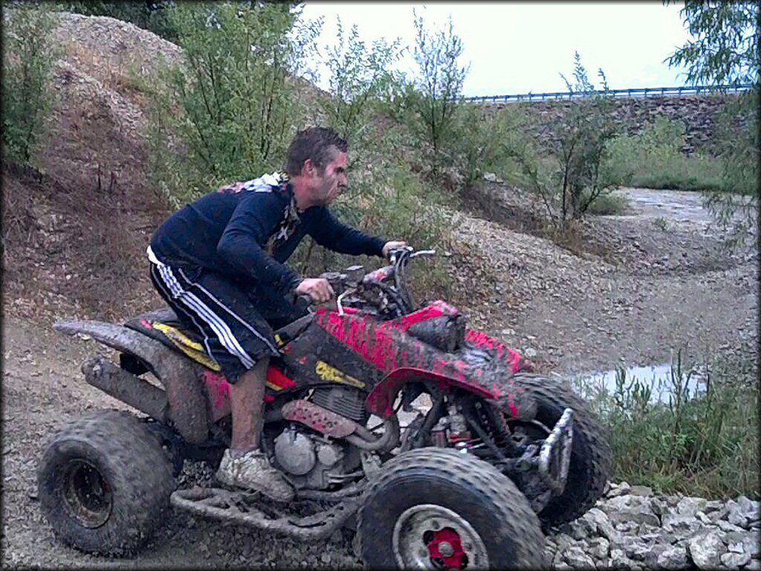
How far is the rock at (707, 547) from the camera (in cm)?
440.2
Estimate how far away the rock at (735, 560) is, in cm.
434.4
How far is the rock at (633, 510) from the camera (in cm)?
499.2
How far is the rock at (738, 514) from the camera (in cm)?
482.8
